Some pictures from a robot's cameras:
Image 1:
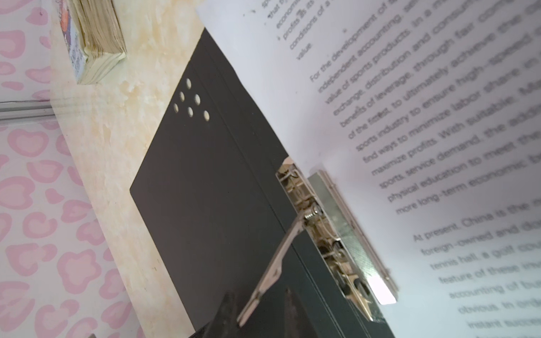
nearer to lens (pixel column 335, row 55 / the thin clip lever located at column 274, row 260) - Pixel column 335, row 55.
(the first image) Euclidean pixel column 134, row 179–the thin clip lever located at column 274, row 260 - 24.2 centimeters.
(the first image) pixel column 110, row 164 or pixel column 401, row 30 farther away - Pixel column 110, row 164.
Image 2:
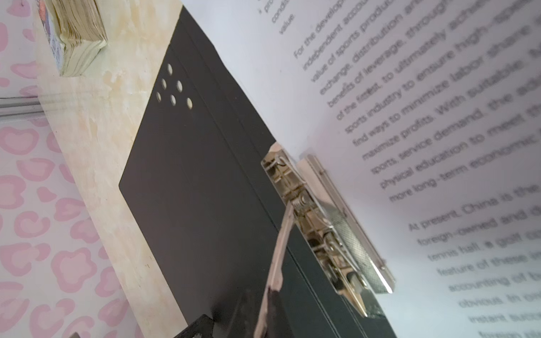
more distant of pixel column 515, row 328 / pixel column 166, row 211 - Pixel column 166, row 211.
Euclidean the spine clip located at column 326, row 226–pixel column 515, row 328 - 7.3 centimeters.
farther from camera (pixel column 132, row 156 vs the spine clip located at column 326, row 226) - Pixel column 132, row 156.
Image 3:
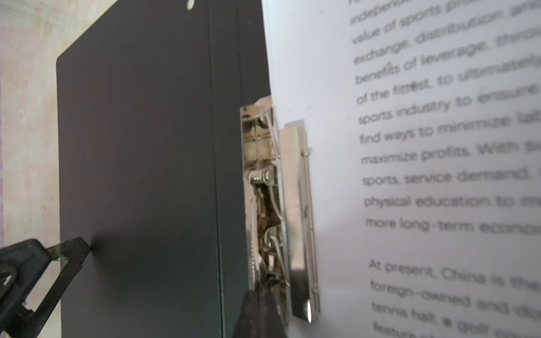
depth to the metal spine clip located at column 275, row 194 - 9.7 centimeters.
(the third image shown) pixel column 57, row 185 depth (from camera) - 22.5 centimeters.
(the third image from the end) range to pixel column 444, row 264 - 10.9 centimeters.
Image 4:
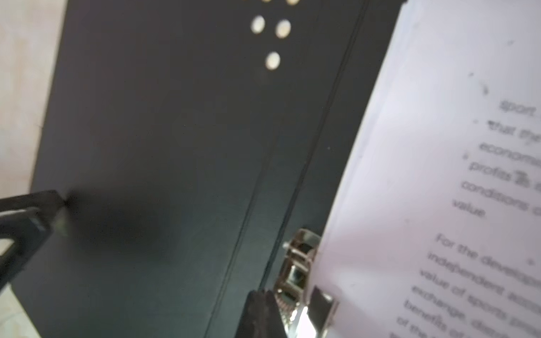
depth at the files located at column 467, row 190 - 8.5 centimeters.
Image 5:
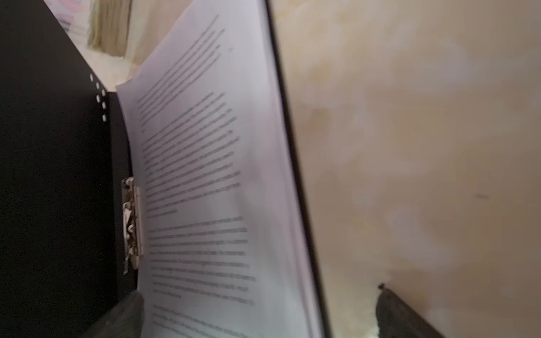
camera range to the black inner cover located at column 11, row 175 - 13.0 centimeters.
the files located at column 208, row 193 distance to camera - 17.5 centimeters.
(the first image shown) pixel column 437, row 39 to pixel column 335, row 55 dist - 3.9 centimeters.
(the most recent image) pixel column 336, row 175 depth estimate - 11.4 centimeters.
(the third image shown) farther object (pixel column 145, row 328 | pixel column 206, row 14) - Pixel column 145, row 328.
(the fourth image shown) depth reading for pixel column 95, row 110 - 17.6 centimeters.
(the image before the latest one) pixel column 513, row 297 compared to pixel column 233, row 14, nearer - Pixel column 513, row 297.
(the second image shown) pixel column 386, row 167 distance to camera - 10.2 centimeters.
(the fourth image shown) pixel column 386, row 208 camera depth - 9.5 centimeters.
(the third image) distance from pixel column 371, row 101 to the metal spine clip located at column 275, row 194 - 4.6 centimeters.
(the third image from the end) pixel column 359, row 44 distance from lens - 8.3 centimeters.
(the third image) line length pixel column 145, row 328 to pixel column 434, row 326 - 15.2 centimeters.
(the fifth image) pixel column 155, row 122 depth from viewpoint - 23.4 centimeters.
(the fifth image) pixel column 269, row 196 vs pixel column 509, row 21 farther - Pixel column 269, row 196.
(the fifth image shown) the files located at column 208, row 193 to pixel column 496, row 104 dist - 15.6 centimeters.
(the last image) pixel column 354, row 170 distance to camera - 10.9 centimeters.
